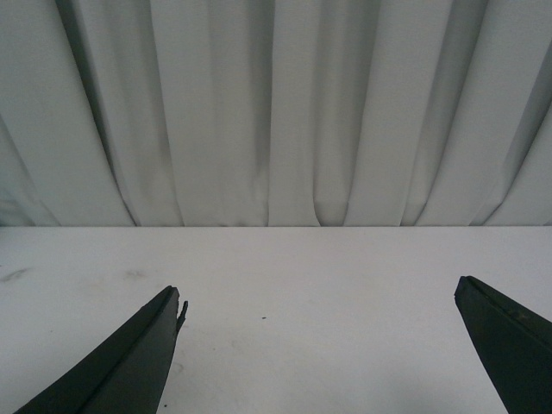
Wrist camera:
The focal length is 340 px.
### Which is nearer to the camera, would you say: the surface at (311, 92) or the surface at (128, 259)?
The surface at (311, 92)

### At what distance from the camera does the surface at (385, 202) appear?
Approximately 53.8 cm

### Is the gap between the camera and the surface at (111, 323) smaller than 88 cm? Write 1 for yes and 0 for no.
1

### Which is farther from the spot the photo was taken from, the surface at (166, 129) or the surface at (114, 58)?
The surface at (166, 129)

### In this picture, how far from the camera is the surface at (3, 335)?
Approximately 40.3 cm

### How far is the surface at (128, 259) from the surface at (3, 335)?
Approximately 17.1 cm

